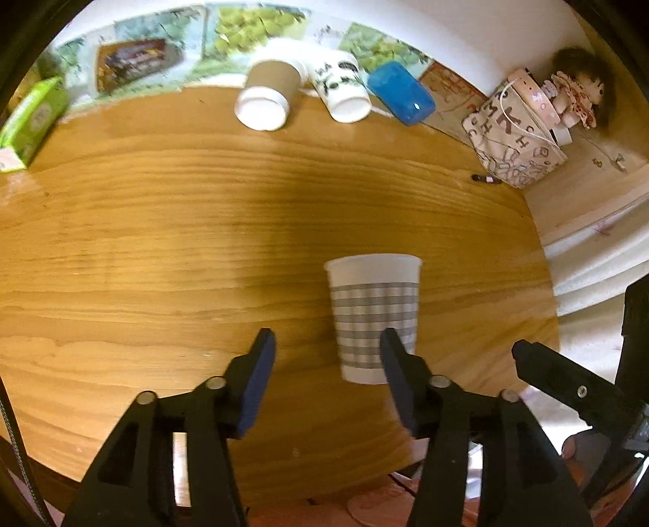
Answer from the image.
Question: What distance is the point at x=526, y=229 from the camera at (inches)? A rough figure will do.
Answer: Approximately 16 inches.

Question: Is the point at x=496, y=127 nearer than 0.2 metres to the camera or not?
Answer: No.

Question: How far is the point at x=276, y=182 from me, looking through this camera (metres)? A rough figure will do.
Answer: 0.22 metres from the camera.

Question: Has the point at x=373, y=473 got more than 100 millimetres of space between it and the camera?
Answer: Yes.

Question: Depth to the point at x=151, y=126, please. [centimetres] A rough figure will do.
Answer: The point at x=151, y=126 sits about 19 centimetres away.

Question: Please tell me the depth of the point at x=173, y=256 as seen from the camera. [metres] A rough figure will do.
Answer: Approximately 0.17 metres.

